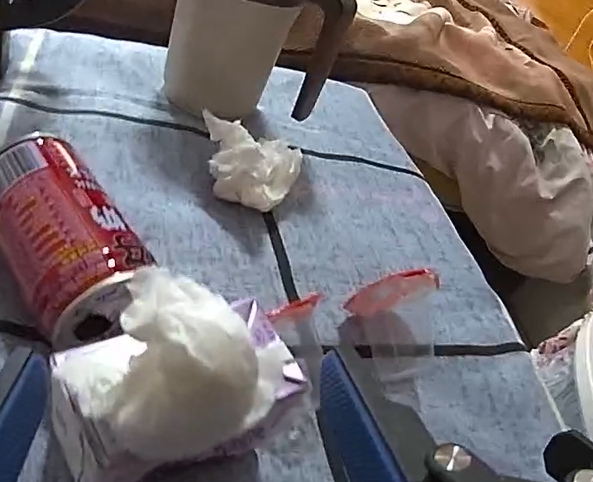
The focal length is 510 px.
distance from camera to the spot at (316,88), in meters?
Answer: 0.327 m
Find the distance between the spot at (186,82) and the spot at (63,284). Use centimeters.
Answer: 21.5 cm
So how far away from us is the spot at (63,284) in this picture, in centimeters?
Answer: 15.5 cm
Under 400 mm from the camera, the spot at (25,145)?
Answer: yes
